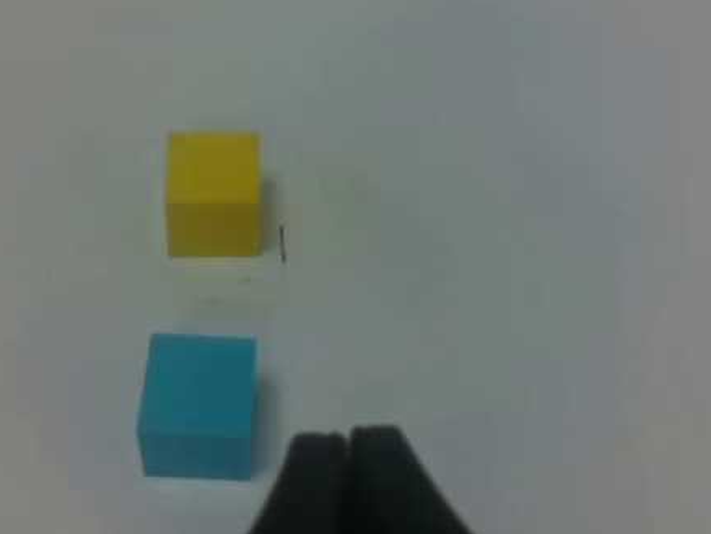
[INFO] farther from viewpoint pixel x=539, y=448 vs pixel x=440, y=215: pixel x=440, y=215
